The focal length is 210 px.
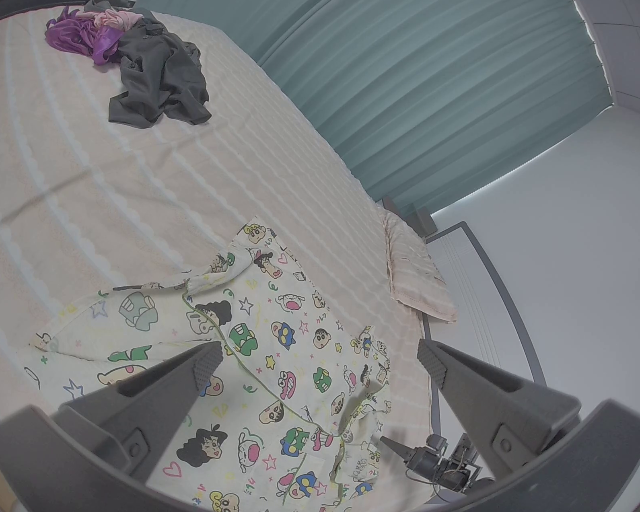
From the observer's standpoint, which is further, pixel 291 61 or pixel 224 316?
pixel 291 61

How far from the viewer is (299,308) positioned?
15.96 inches

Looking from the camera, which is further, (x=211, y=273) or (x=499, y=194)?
(x=499, y=194)

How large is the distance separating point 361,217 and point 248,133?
620mm

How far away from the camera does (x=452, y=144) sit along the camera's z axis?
122.5cm

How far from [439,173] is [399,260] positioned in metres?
0.98

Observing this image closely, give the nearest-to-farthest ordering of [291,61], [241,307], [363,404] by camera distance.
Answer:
[241,307], [363,404], [291,61]

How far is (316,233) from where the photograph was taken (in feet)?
1.91

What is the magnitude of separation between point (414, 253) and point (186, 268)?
1112 mm

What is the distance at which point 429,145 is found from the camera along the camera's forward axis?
1272 mm

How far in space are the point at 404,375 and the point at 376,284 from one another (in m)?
0.33

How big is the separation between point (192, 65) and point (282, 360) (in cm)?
67.2

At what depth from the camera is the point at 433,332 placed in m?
0.93

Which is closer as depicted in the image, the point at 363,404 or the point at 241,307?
the point at 241,307

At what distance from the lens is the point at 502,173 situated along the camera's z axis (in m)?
1.24

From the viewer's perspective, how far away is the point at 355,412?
0.37 metres

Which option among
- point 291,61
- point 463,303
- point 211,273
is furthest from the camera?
point 291,61

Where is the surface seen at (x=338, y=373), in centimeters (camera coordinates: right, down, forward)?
(3.9, 24.5, 40.5)

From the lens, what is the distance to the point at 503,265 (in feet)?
2.90

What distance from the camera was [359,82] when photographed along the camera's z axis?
3.551ft

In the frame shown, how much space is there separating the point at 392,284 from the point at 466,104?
132.9cm

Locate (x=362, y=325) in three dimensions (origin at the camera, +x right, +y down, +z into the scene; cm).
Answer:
(11.5, 19.1, 55.5)

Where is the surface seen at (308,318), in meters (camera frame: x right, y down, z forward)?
(-0.023, 0.126, 0.413)
